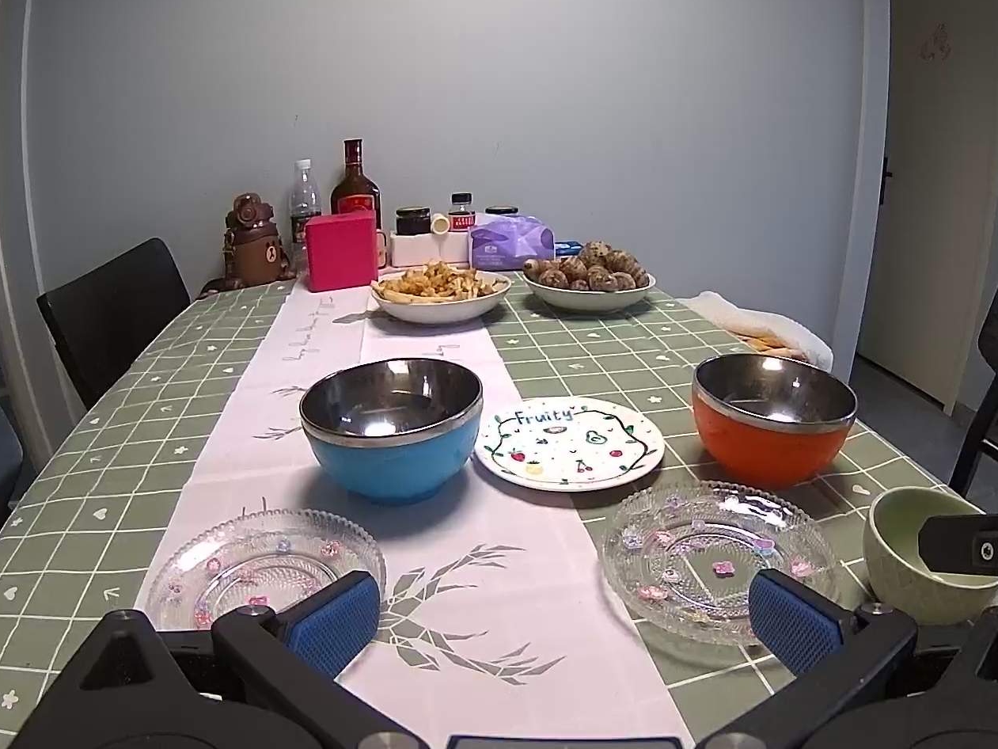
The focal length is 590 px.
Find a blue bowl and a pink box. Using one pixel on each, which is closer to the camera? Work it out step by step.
Blue bowl: pixel (383, 440), depth ~ 33.8 cm
Pink box: pixel (339, 244), depth ~ 87.9 cm
Comparison: 33.8 < 87.9
Closer to the camera: blue bowl
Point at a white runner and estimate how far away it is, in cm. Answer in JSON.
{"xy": [506, 633], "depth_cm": 29.6}
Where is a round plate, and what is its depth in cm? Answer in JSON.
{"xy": [681, 555], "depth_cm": 35.3}
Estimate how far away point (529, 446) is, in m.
0.461
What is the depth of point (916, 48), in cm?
191.0
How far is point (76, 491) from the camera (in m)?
0.375
